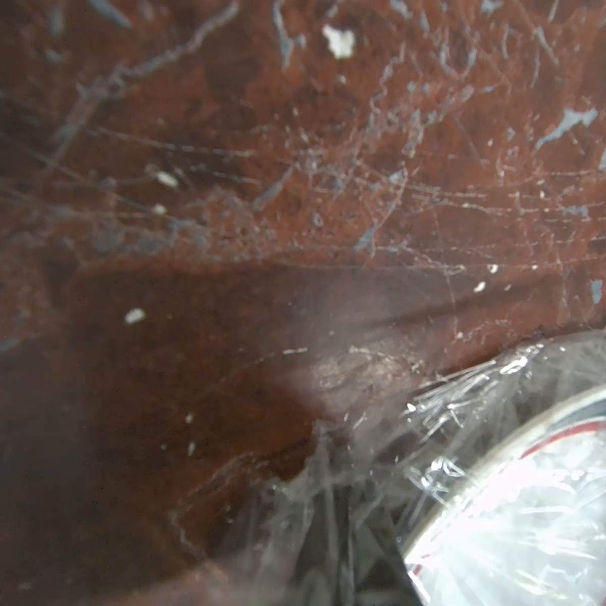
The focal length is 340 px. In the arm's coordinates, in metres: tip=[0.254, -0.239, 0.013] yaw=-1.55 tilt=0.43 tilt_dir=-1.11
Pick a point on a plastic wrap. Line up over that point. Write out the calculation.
Plastic wrap: at (551, 465)
Where the gripper would land: (345, 485)
Error right in the image: about 0.073 m
Error up in the image: about -0.010 m, ignoring height (the point only appears above the landing spot because of the viewpoint)
Image right, in the arm's axes = (cos(yaw), sin(yaw)) = (cos(-1.55), sin(-1.55)) = (0.021, -1.000)
Image up, in the arm's axes = (-sin(yaw), cos(yaw)) = (1.000, 0.021)
Move = error right * image right + error up * image up = 0.073 * (0.021, -1.000) + (-0.010) * (1.000, 0.021) = (-0.008, -0.073) m
New position = tip + move = (0.254, -0.239) + (-0.008, -0.073) = (0.246, -0.312) m
Distance to move = sqrt((-0.008)^2 + (-0.073)^2) = 0.073 m
Lined up already (within 0.02 m)? 0.073 >= 0.02, so no
